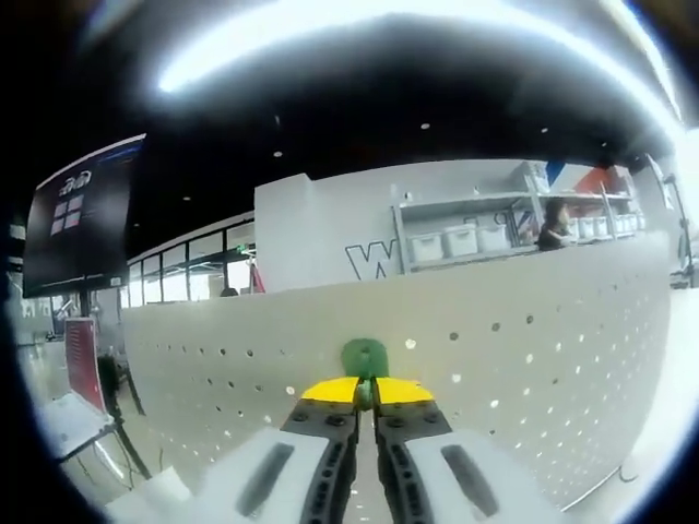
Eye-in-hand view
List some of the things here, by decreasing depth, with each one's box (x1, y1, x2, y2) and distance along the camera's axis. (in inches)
white storage bin: [410, 233, 445, 263], 77.5 in
grey metal shelf: [392, 162, 631, 273], 76.3 in
white storage bin: [443, 224, 478, 257], 74.8 in
white storage bin: [477, 225, 511, 252], 74.1 in

